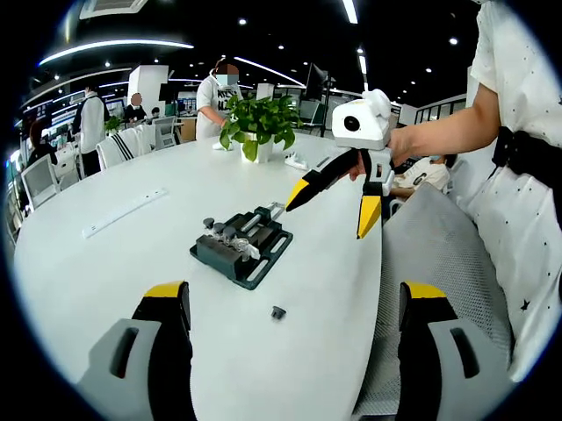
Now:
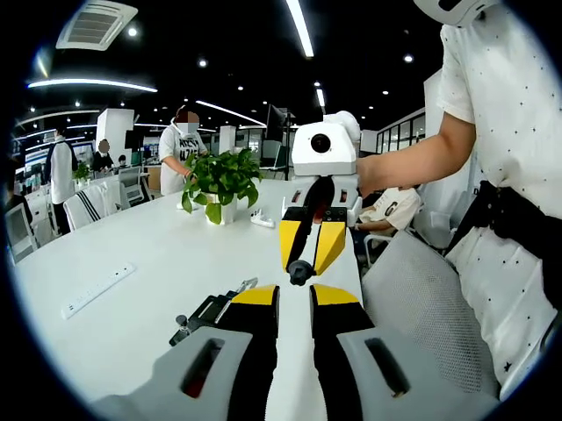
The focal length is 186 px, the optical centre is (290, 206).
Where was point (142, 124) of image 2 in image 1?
[177, 80]
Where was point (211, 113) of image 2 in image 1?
[249, 70]
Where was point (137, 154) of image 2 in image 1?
[171, 106]
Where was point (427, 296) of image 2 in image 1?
[444, 242]
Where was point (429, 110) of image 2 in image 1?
[469, 95]
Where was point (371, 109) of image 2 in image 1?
[413, 84]
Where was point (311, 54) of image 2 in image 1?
[355, 21]
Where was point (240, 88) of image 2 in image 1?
[280, 47]
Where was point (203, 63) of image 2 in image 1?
[242, 22]
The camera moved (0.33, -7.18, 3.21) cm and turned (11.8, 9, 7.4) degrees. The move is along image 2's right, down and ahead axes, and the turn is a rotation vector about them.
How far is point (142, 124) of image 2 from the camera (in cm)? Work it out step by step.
In image 1: (177, 80)
Lens distortion: too large to triangulate
Estimated depth ≈ 422.5 cm
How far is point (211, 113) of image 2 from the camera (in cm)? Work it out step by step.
In image 1: (249, 70)
Lens distortion: too large to triangulate
Estimated depth ≈ 510.1 cm
